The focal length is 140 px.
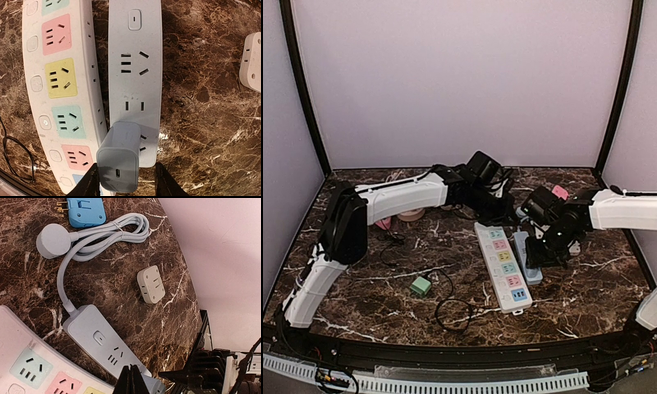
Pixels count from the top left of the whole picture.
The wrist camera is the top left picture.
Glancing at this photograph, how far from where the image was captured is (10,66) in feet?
0.51

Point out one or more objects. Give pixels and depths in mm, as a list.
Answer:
- grey-blue charger plug (120, 157): 81 mm
- grey-blue power strip (134, 61): 107 mm

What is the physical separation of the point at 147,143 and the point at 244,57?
0.14 metres

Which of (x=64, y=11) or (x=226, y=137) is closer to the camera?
(x=64, y=11)

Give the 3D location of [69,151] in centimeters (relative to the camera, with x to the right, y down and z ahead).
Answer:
(-6.1, 5.6, 13.3)

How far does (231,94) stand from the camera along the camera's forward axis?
127 millimetres

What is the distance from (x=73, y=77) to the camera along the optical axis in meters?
0.11

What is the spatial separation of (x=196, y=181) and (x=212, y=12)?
0.706 ft

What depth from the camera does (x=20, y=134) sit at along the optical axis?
0.591ft

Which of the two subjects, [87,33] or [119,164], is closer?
[119,164]

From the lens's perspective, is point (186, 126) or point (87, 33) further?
point (186, 126)

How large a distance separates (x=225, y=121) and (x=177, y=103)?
0.07 metres

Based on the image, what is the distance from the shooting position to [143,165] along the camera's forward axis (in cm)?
12.8

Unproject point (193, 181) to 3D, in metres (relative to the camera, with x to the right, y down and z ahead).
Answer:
(0.094, 0.117, 0.157)

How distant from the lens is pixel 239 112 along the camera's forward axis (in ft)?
0.42

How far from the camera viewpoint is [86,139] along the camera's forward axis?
0.415 ft

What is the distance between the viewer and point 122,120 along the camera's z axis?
0.12m

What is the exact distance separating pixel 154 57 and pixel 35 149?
8.62 inches
